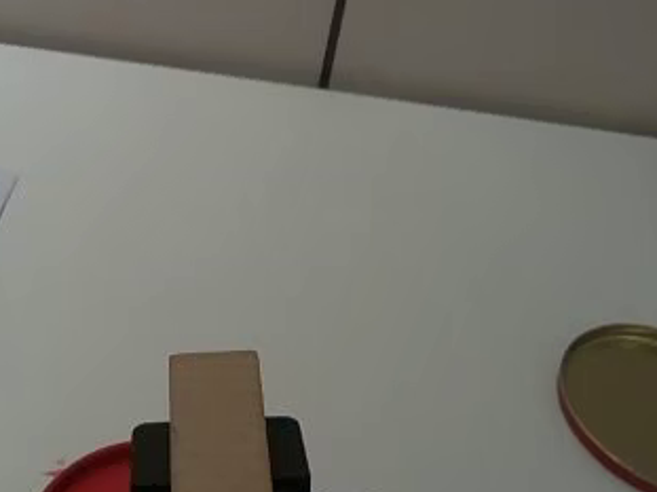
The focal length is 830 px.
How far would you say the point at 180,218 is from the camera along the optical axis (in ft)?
1.140

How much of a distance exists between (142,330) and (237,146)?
4.39 inches

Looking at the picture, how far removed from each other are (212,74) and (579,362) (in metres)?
0.224

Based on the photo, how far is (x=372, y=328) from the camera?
0.329 metres

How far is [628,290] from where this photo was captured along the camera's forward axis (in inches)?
14.60

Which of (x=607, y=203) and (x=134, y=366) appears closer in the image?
(x=134, y=366)

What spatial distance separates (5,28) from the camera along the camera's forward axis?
40.9 centimetres

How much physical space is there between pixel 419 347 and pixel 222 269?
0.083 meters

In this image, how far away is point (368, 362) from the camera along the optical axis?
12.55 inches

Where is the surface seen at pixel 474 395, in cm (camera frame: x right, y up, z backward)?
(5.3, -5.5, -31.9)

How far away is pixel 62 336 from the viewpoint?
299 millimetres

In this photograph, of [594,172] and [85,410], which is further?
[594,172]

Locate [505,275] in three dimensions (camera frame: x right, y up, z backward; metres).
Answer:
(0.073, -0.012, -0.362)

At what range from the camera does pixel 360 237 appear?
0.360 metres

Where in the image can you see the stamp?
(220, 471)

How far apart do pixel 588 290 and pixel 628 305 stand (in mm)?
17

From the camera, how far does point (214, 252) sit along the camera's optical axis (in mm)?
339
